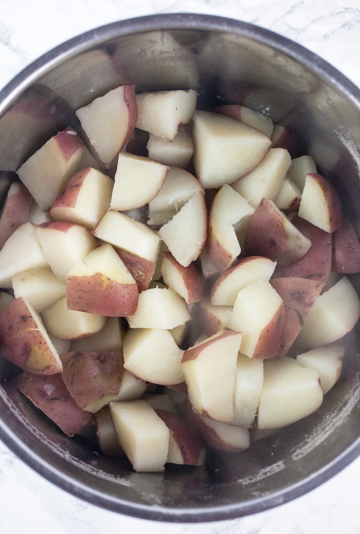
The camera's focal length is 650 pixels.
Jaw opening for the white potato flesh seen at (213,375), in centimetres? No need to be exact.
About 3 centimetres across.

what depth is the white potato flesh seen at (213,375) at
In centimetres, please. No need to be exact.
That's 34 centimetres.

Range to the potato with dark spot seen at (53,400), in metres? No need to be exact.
Approximately 0.35 metres.

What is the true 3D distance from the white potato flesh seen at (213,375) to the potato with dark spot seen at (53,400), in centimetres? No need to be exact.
About 9 centimetres, straight-line.

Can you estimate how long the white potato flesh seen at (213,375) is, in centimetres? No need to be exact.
I'd guess 4 centimetres.

